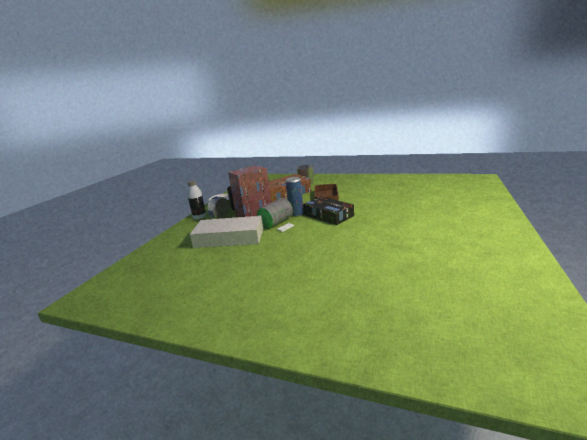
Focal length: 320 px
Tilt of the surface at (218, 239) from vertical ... 0°
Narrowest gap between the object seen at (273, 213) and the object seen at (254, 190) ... 0.020 m
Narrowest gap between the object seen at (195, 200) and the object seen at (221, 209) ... 0.058 m
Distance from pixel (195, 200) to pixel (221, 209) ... 0.107 m
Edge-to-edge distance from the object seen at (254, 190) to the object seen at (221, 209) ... 0.047 m
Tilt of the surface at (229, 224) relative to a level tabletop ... 0°
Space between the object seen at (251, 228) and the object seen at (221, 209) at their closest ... 0.073 m
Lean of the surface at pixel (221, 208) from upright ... 0°
